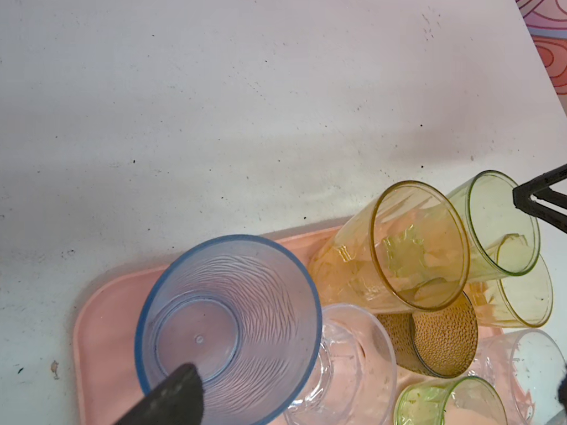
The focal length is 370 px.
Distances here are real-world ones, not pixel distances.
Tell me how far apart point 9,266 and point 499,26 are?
73.5 centimetres

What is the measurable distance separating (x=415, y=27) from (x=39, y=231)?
49.1 cm

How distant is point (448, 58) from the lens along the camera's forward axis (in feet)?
1.702

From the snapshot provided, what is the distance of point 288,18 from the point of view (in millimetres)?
437

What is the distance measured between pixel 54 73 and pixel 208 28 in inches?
5.34

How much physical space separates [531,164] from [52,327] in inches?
23.60

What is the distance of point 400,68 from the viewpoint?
477 mm

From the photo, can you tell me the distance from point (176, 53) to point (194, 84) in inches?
1.31

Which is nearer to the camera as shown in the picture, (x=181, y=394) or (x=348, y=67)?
(x=181, y=394)

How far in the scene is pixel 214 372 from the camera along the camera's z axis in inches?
12.02

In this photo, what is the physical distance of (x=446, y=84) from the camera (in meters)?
0.501

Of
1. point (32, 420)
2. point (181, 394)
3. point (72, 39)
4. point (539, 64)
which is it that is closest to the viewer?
point (181, 394)

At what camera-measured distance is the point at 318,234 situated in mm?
369

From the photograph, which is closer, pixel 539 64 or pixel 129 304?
pixel 129 304

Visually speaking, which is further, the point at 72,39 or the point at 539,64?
the point at 539,64

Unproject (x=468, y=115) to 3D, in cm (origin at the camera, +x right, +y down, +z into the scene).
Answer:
(27.5, -13.5, 49.9)

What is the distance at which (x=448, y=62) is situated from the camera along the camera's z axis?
0.516m

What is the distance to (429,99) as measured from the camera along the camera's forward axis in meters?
0.479

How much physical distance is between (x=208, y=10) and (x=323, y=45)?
0.129 m

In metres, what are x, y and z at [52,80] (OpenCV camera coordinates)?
(-0.173, -0.100, 0.344)

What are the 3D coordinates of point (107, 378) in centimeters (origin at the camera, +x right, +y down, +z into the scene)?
(-11.0, 10.1, 29.9)

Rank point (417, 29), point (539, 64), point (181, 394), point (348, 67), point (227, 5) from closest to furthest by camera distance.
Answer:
1. point (181, 394)
2. point (227, 5)
3. point (348, 67)
4. point (417, 29)
5. point (539, 64)

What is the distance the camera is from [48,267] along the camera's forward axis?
310 millimetres
